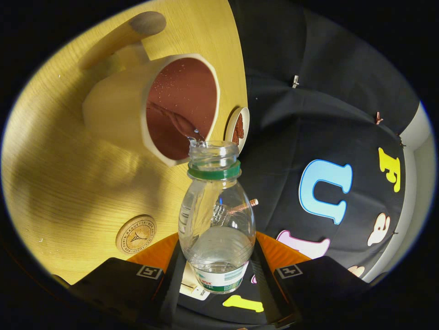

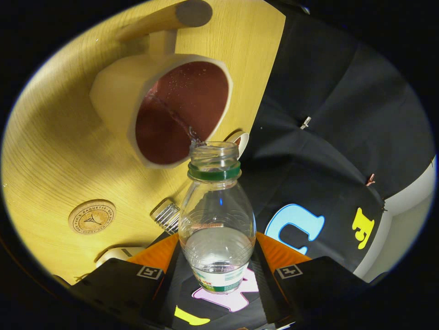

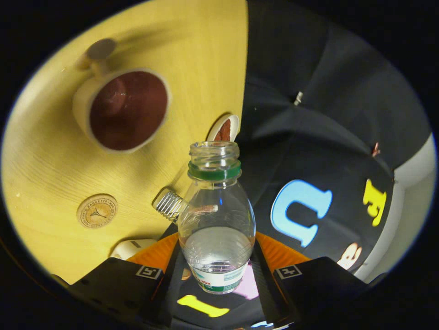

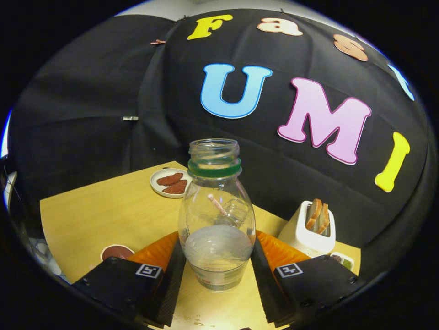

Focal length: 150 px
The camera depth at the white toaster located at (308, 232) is 26.1 cm.
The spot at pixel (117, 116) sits 78.5 cm from the camera.
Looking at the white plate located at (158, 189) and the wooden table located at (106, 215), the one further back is the white plate.
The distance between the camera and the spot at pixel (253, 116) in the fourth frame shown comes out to 58.2 cm.
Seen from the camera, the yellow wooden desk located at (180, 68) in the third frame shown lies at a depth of 22.3 cm.
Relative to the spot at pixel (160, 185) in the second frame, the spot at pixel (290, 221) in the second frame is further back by 30.0 cm.
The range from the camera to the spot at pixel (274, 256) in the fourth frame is 8.4 cm.
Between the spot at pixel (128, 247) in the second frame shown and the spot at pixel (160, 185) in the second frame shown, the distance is 23.5 cm.
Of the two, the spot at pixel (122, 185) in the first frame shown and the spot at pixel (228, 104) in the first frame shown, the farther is the spot at pixel (228, 104) in the first frame shown.
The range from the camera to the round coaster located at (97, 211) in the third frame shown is 20.0 cm.
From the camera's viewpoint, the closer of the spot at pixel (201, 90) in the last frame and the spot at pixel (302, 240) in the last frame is the spot at pixel (302, 240) in the last frame.
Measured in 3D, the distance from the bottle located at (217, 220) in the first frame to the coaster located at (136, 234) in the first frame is 20.1 cm.
